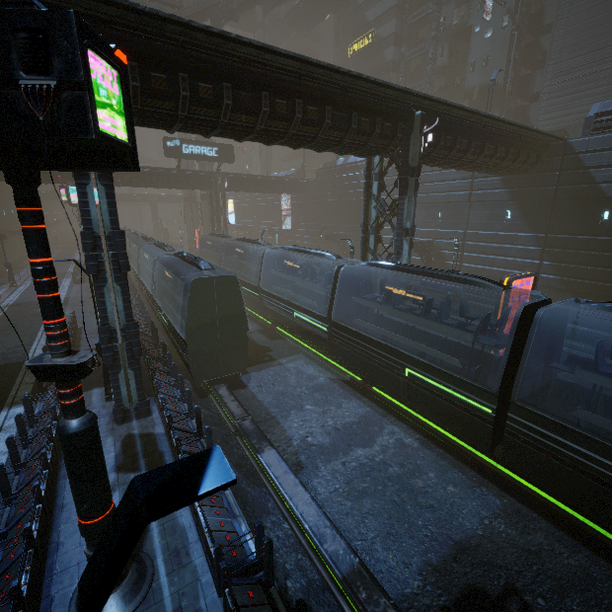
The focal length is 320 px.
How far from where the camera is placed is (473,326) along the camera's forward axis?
10580mm

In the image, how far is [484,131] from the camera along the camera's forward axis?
17272 mm

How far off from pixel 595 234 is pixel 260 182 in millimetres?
34960

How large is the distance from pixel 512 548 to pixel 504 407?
3578 millimetres

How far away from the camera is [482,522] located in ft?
29.3

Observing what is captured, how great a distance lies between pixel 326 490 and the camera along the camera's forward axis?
994cm

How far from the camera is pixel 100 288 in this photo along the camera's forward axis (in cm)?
985

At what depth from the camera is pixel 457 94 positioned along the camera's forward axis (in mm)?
41463

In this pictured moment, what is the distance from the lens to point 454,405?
1057cm

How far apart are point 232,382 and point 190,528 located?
8817mm

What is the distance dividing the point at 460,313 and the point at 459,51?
4510cm

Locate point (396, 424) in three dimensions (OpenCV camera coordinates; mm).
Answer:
(3709, 4892, 13039)

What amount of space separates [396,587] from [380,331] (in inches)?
319

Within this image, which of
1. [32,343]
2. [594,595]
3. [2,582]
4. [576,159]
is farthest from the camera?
[576,159]

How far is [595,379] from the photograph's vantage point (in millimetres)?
7509

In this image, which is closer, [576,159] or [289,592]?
[289,592]

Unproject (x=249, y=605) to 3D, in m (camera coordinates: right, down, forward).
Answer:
(-1.00, 5.25, 5.56)

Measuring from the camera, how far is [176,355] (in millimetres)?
18672

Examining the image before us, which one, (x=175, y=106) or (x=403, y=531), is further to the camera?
(x=175, y=106)

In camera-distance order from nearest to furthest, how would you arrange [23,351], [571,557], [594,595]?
1. [594,595]
2. [571,557]
3. [23,351]

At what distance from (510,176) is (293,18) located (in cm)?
4976

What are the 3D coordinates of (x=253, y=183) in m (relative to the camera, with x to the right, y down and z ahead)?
(-7.07, -16.41, 42.04)

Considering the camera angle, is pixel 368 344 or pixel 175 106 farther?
pixel 368 344
